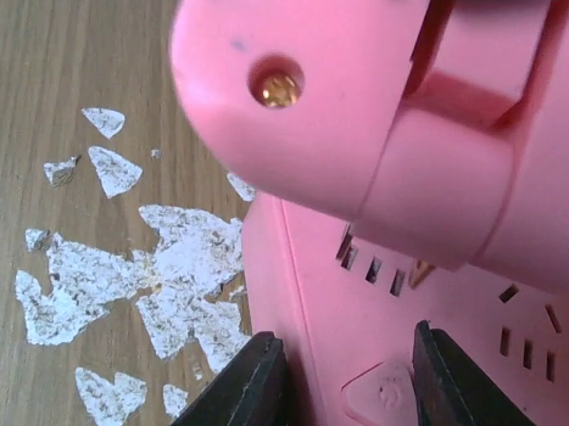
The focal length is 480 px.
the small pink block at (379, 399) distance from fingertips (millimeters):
11
